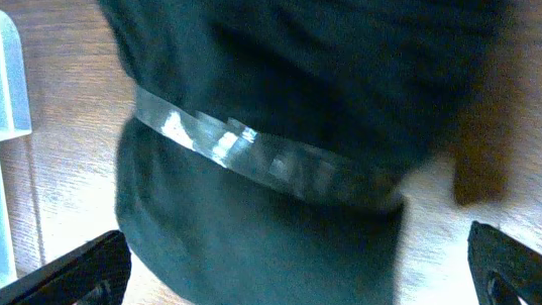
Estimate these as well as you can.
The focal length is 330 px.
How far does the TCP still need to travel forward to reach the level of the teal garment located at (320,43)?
The teal garment located at (320,43): 5 centimeters.
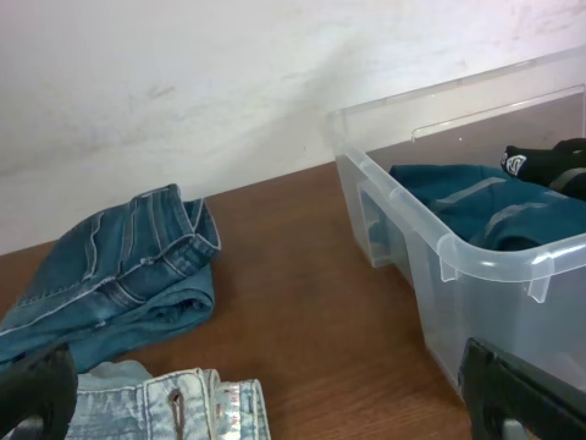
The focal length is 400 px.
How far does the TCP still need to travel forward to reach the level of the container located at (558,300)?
The container located at (558,300): 8 centimeters.
